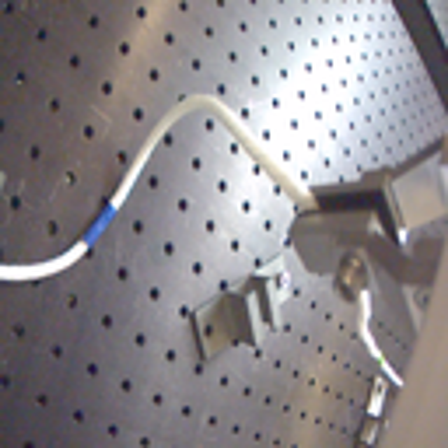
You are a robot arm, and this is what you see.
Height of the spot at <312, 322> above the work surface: 0 millimeters
